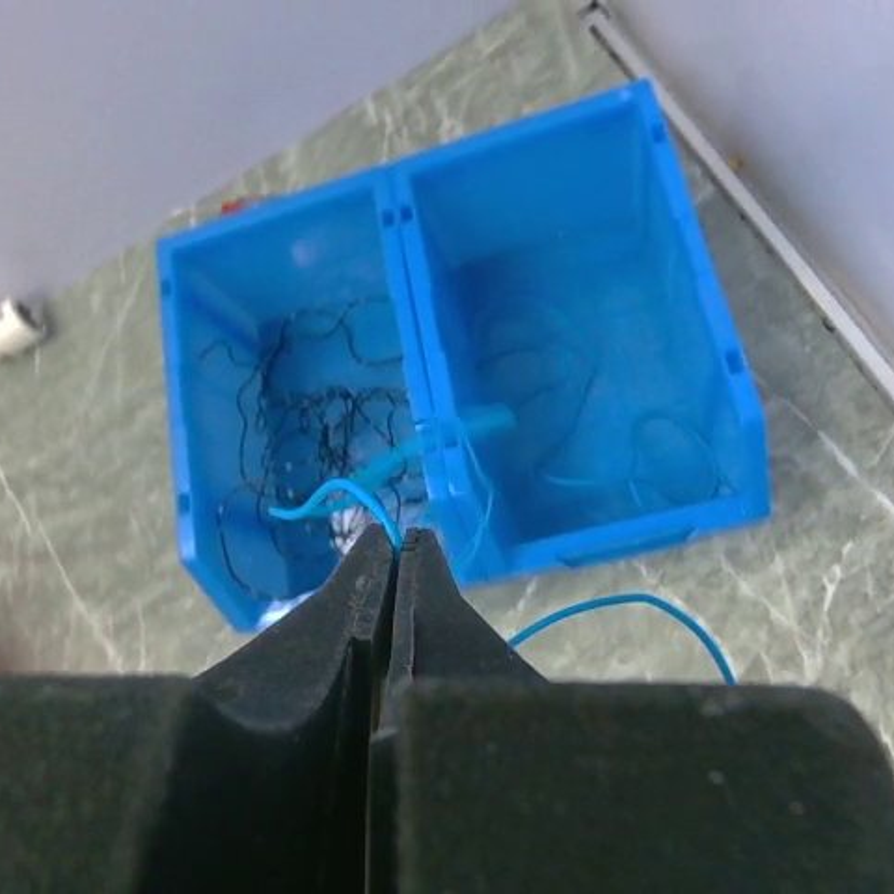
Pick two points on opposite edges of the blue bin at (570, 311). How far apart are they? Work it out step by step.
Real size ≈ 15.0 cm
Edges: (429, 384), (719, 294)
Apparent size = √((719 − 429)² + (384 − 294)²) = 304 px
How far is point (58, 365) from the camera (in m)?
0.630
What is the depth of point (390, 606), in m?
0.102
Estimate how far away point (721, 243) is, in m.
0.520
